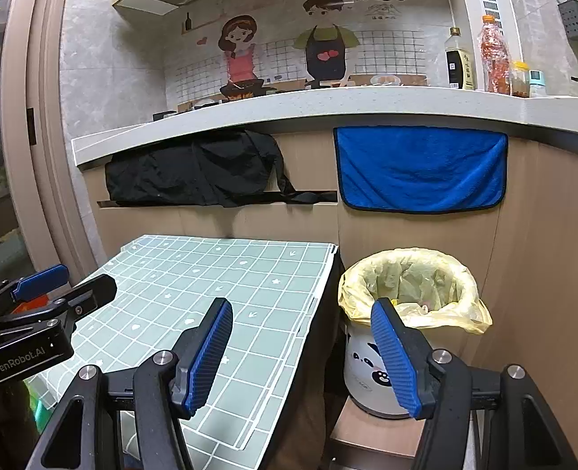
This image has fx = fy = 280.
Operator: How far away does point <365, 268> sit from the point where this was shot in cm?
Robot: 49.7 centimetres
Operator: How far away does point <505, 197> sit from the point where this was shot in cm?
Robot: 43.9 centimetres
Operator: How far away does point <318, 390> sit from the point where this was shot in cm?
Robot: 38.5 centimetres
